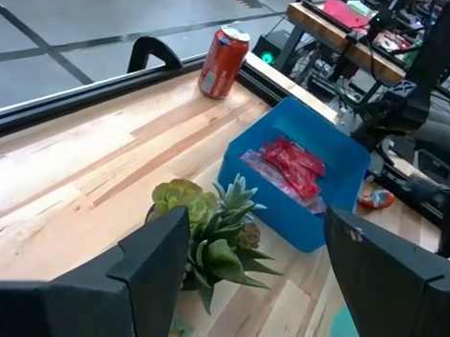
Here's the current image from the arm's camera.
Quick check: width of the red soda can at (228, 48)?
I'd say 6.5 cm.

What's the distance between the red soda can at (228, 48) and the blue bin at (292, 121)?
Best guess: 18.1 cm.

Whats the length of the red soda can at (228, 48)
I make the red soda can at (228, 48) about 13.0 cm.

